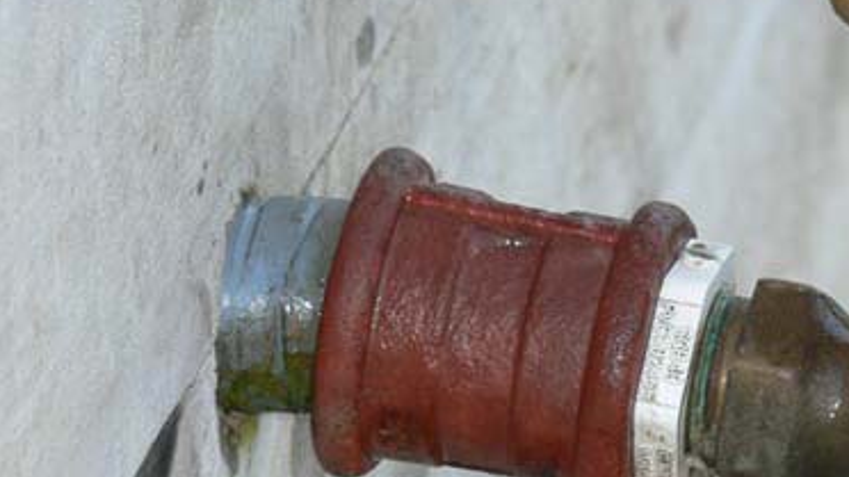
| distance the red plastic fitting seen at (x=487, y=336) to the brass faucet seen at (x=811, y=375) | 42 millimetres. |
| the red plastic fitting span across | 41 millimetres. |
